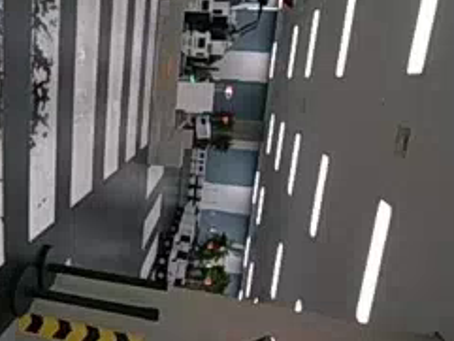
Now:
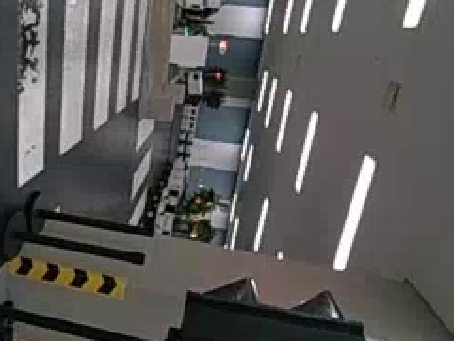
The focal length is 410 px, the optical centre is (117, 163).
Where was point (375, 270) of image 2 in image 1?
[401, 322]
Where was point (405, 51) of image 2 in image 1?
[412, 97]
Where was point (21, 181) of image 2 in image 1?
[32, 236]
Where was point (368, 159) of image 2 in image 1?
[384, 204]
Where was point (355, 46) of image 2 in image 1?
[360, 90]
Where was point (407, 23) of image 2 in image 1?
[411, 69]
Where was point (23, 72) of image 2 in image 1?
[34, 127]
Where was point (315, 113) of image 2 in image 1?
[325, 156]
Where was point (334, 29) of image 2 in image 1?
[338, 74]
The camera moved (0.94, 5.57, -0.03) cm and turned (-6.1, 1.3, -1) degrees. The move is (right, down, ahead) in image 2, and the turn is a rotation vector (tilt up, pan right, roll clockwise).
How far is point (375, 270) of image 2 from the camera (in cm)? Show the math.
In image 1: (401, 322)
Lens distortion: too large to triangulate
Estimated depth ≈ 339.2 cm
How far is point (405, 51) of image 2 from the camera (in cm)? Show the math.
In image 1: (412, 97)
Lens distortion: too large to triangulate
Estimated depth ≈ 346.0 cm
